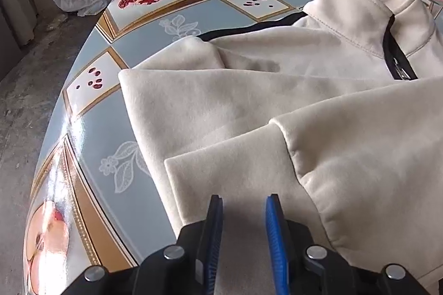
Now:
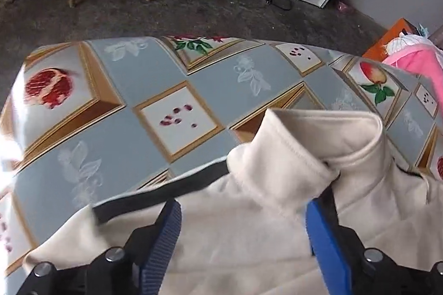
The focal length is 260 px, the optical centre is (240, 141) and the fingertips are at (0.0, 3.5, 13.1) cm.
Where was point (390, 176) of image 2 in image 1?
[441, 39]
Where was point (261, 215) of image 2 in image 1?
[341, 47]
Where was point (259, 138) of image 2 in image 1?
out of view
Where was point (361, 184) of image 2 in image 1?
[417, 33]
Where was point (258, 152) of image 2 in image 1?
out of view
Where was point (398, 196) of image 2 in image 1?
out of view
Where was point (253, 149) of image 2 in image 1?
out of view
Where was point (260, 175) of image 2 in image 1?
[332, 10]
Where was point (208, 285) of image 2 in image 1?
[309, 84]
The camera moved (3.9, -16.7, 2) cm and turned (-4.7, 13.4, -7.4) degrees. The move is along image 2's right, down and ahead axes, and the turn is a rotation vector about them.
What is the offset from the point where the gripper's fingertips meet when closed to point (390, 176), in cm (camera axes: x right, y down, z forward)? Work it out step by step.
Same point in image 1: (441, 39)
Lens distortion: too large to triangulate
Estimated depth ≈ 27.3 cm
Right of the camera ≈ 18.1 cm
Down from the camera ≈ 4.2 cm
Offset = (right, down, depth) - fingertips = (18.1, 4.2, 27.3) - (0.0, 3.5, 13.1) = (18.1, 0.7, 14.2) cm
Would the fingertips close on that exact spot? no
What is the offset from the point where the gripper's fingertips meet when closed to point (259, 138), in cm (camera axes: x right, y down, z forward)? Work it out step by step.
Same point in image 1: out of view, so can't triangulate
Estimated depth ≈ 20.8 cm
Right of the camera = (x - centre x) * depth / focal length = (259 - 240) * 20.8 / 260 = 1.5 cm
Down from the camera = (y - centre y) * depth / focal length = (138 - 141) * 20.8 / 260 = -0.2 cm
Offset = (right, down, depth) - fingertips = (1.5, -0.2, 20.8) - (0.0, 3.5, 13.1) = (1.5, -3.7, 7.7) cm
Would the fingertips close on that exact spot? no
